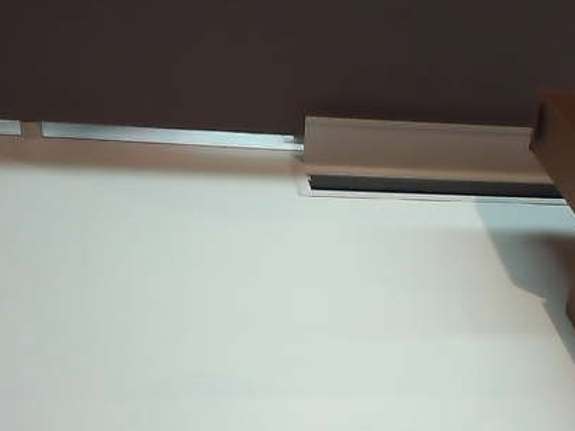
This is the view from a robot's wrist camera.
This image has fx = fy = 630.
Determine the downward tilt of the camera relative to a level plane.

Roughly 23°.

